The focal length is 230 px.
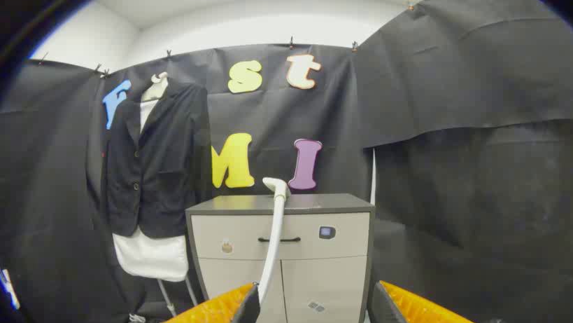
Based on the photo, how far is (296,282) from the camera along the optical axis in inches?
22.73

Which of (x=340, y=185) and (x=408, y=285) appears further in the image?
(x=340, y=185)

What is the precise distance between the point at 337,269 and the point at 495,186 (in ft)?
1.766

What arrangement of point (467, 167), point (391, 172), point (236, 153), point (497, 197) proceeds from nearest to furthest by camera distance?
point (497, 197)
point (467, 167)
point (391, 172)
point (236, 153)

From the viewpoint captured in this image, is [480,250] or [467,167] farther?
[467,167]

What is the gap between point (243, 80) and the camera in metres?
1.226

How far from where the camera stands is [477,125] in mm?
451

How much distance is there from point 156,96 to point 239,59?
0.673m

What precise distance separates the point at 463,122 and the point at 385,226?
67.0 centimetres

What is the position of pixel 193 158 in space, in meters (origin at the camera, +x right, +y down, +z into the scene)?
(-0.323, -0.023, 0.736)

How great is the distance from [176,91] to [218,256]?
0.687 m

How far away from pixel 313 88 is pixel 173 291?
153.1cm

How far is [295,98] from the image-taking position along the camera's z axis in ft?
3.991

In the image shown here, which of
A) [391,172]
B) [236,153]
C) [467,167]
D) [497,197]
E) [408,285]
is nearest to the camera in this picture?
[497,197]

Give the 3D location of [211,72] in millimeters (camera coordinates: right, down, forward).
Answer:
(-471, -640, 1228)

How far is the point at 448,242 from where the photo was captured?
0.548 m

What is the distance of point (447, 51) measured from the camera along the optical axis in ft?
1.710

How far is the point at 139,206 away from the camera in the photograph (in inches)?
25.57

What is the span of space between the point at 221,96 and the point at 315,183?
796 millimetres

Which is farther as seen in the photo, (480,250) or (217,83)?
(217,83)

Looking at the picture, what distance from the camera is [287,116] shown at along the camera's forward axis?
4.006ft

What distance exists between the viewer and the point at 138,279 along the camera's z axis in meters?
1.121

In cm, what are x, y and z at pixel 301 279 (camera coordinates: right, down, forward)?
(3.4, 39.2, 57.7)
